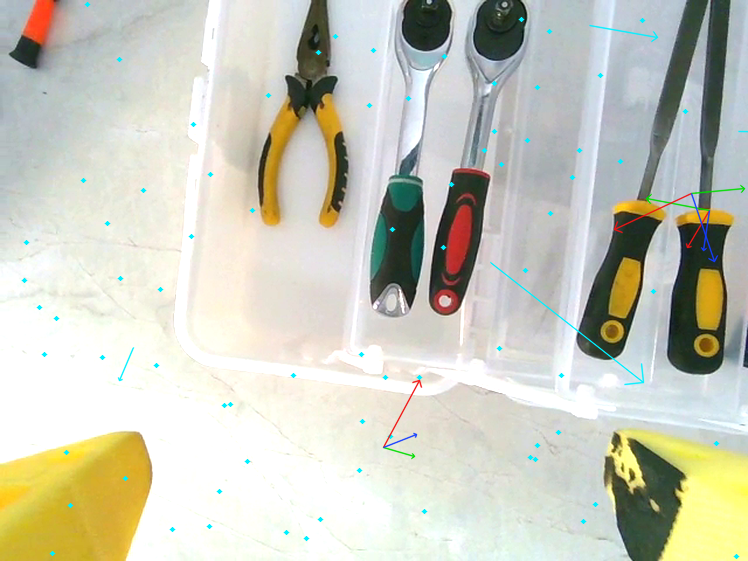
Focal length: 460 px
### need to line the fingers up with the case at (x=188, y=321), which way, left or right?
Left

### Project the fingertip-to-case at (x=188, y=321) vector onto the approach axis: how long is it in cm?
Approx. 13.9 centimetres

